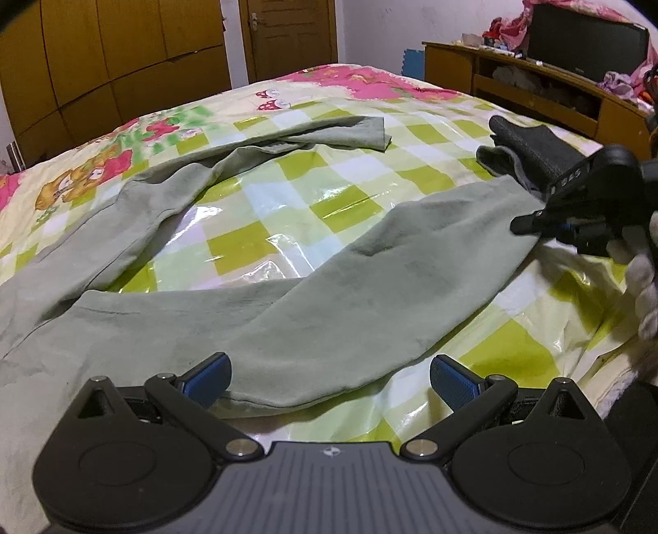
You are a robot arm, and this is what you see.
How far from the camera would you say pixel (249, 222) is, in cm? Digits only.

28.9

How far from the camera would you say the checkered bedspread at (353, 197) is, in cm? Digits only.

31.2

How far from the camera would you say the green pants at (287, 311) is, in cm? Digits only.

21.0

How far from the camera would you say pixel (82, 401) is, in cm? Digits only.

6.5

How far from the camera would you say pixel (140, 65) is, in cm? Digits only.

137.1

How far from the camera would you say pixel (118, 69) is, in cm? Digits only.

129.2

